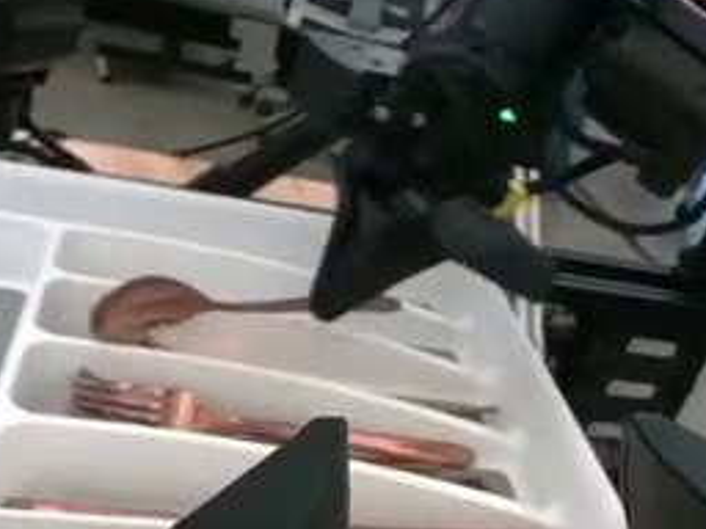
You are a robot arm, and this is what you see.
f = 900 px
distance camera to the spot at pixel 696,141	38.4 centimeters
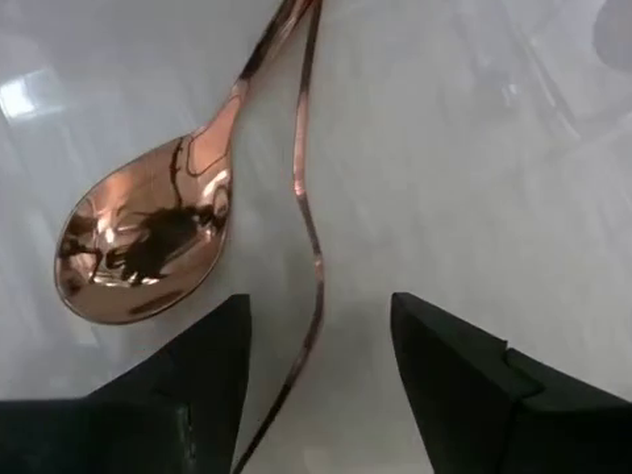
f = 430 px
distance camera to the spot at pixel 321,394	11.5 centimeters
